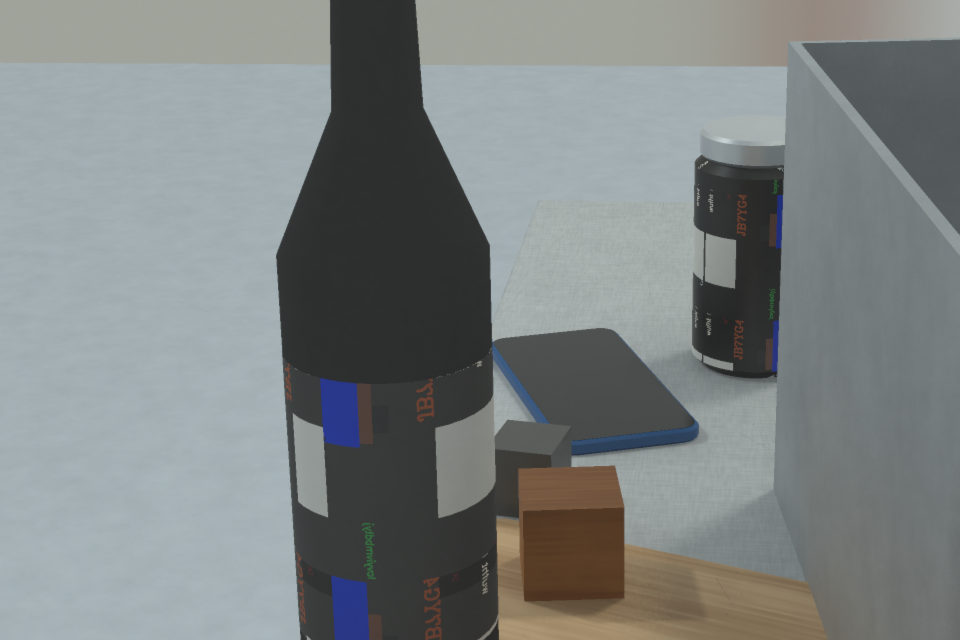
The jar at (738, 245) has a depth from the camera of 1.010 meters.
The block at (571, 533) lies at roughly 0.787 meters from the camera.
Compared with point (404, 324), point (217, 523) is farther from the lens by 1.927 meters.
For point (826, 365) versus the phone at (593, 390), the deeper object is the phone at (593, 390).
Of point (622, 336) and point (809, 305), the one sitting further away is point (622, 336).
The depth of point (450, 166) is 0.646 meters.
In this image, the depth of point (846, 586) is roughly 0.718 meters.
